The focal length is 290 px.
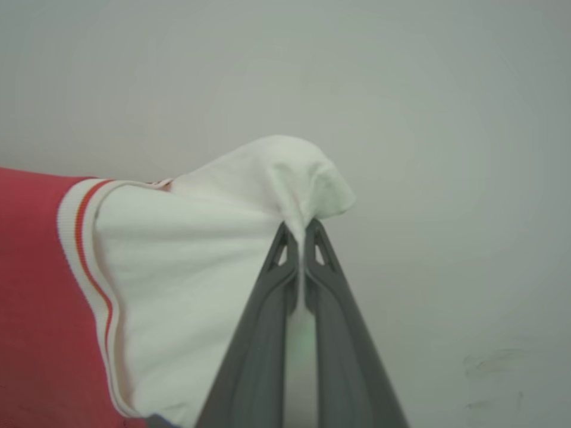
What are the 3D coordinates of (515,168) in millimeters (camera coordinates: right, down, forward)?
(227, -45, 271)

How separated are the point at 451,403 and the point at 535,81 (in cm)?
42.3

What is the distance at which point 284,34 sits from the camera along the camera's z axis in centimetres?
25.4

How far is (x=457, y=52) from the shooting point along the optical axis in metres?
0.236

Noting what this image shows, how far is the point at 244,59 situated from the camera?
265 mm

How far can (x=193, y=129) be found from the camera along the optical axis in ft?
0.953

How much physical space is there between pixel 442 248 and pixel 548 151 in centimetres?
13.8

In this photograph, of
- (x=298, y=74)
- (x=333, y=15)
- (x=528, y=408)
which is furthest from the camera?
(x=528, y=408)

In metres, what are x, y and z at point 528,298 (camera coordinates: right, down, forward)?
(0.296, 0.103, 0.333)

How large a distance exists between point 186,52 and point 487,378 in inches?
21.11

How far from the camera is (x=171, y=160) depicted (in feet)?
0.989

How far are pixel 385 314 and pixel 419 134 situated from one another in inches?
8.69

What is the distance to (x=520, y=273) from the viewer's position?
0.325 meters

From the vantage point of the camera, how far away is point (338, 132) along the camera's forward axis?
0.934 feet

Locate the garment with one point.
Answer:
[188, 255]

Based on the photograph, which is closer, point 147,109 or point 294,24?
point 294,24

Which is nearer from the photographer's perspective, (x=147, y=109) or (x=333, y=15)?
(x=333, y=15)

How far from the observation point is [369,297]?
14.00 inches
